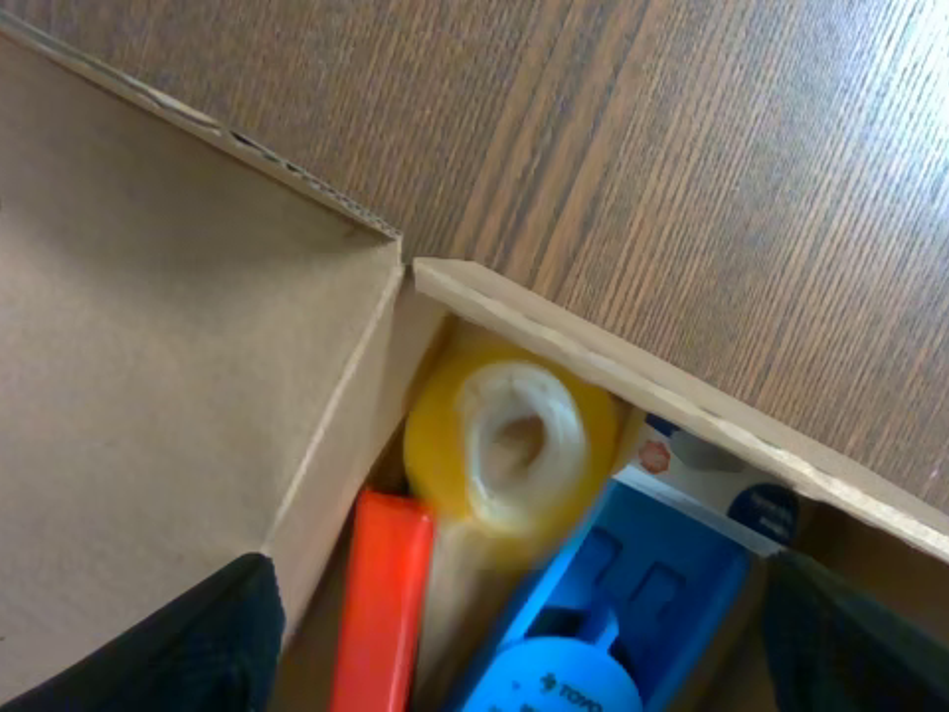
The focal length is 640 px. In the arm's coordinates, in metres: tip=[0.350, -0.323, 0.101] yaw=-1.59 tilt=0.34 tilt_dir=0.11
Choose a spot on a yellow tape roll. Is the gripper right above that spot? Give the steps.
Yellow tape roll: pixel (509, 440)
Where the gripper would land: (539, 434)
Offset right in the image ≈ -0.009 m
Offset up in the image ≈ -0.003 m
Image right, in the arm's axes = (cos(yaw), sin(yaw)) = (cos(-1.59), sin(-1.59)) = (-0.019, -1.000)
Image up, in the arm's axes = (-sin(yaw), cos(yaw)) = (1.000, -0.019)
Move = offset right · image right + offset up · image up = -0.009 · (-0.019, -1.000) + (-0.003) · (1.000, -0.019) = (-0.003, 0.009) m
New position = tip + move = (0.350, -0.323) + (-0.003, 0.009) = (0.347, -0.314) m
Distance to move = √((-0.003)² + 0.009²) = 0.009 m
Lined up (within 0.02 m)? 0.009 < 0.02, so yes
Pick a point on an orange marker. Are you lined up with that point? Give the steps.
Orange marker: pixel (380, 604)
Where the gripper would land: (539, 434)
Offset right in the image ≈ -0.042 m
Offset up in the image ≈ -0.044 m
Image right, in the arm's axes = (cos(yaw), sin(yaw)) = (cos(-1.59), sin(-1.59)) = (-0.019, -1.000)
Image up, in the arm's axes = (-sin(yaw), cos(yaw)) = (1.000, -0.019)
Move = offset right · image right + offset up · image up = -0.042 · (-0.019, -1.000) + (-0.044) · (1.000, -0.019) = (-0.043, 0.043) m
New position = tip + move = (0.350, -0.323) + (-0.043, 0.043) = (0.307, -0.280) m
Distance to move = √((-0.043)² + 0.043²) = 0.061 m
Lined up (within 0.02 m)? 0.061 ≥ 0.02, so no
